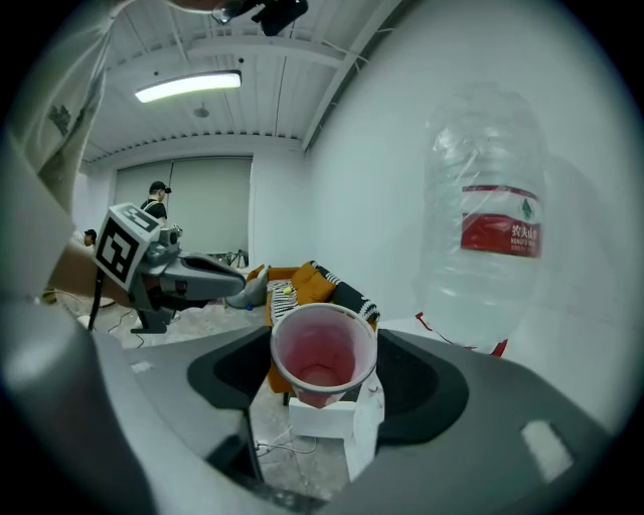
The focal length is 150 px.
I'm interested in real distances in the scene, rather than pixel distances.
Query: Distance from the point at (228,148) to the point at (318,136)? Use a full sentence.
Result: A string stretched from the point at (318,136) to the point at (228,148) would measure 1.64 m.
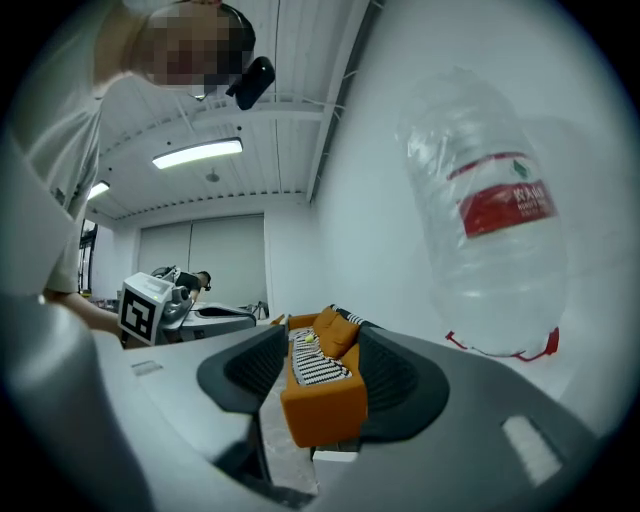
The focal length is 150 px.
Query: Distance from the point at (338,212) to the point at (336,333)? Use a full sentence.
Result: A string stretched from the point at (336,333) to the point at (338,212) would measure 1.26 m.
